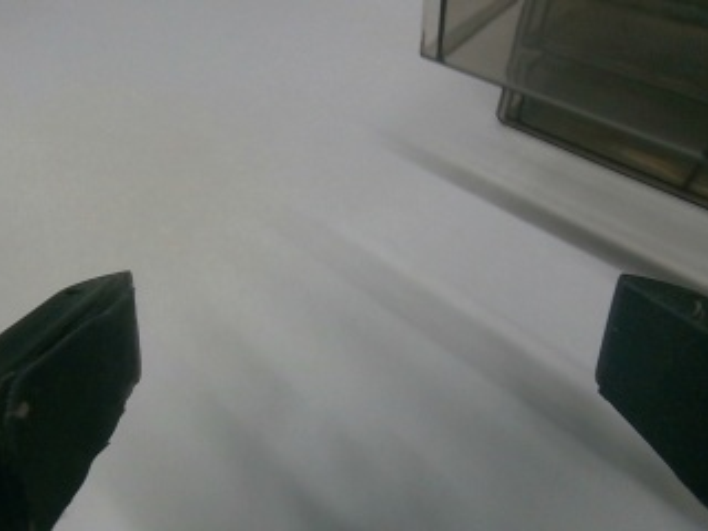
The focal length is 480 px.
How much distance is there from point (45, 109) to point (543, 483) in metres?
0.294

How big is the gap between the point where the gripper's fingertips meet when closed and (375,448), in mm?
55

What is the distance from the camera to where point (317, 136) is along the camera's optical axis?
234 millimetres

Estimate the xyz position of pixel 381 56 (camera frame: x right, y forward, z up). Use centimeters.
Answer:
(1.5, 27.9, 12.1)

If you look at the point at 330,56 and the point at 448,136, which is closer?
the point at 448,136

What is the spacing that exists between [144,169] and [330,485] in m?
0.166

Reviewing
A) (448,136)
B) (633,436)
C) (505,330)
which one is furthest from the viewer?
(448,136)

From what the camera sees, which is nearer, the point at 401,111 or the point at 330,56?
the point at 401,111

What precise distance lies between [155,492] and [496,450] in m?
0.098

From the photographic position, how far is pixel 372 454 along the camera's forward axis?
0.140 meters

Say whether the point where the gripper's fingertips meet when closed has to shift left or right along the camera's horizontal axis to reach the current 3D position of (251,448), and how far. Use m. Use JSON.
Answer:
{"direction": "left", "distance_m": 0.031}

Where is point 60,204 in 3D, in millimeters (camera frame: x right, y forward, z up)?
(-133, 207, 28)

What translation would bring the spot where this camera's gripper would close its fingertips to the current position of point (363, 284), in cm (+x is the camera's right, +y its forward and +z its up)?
(0.3, 6.5, 0.0)

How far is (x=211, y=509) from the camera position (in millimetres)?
130

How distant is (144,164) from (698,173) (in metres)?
0.232

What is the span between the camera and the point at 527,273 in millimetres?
180

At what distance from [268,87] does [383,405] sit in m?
0.189

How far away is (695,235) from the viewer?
190 millimetres

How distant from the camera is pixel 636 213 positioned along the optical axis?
19.7 cm

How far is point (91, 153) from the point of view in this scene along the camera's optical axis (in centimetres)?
23.0

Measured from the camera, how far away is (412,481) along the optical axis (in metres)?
0.136

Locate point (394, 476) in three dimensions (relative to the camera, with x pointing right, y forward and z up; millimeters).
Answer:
(11, 136, -59)

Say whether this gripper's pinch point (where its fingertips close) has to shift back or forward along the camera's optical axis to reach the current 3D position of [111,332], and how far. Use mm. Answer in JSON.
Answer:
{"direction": "back", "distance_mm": 38}

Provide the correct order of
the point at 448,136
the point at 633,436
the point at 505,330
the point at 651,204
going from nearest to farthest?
1. the point at 633,436
2. the point at 505,330
3. the point at 651,204
4. the point at 448,136

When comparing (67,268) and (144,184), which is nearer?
(67,268)

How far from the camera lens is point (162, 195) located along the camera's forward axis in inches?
8.27

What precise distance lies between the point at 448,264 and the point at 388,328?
0.036m
